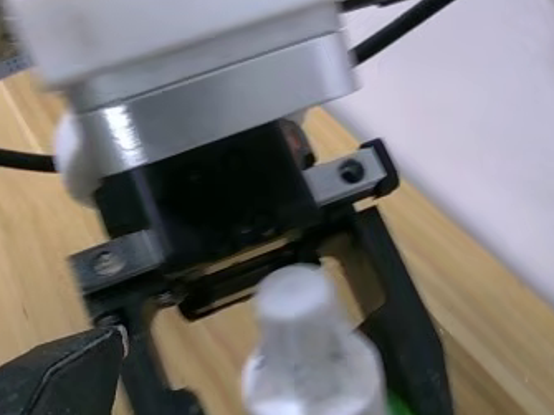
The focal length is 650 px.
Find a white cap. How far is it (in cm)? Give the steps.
Position in the image: (315, 384)
Edges: (244, 393), (378, 359)
Span in the image = sqrt((378 - 244)^2 + (393 - 359)^2) = 138 px
Real span ≈ 2.4 cm
Depth = focal length * real span / span in the image = 650 * 2.4 / 138 = 11.3 cm
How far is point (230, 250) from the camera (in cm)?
14.2
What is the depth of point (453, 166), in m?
0.376
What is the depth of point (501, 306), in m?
0.353
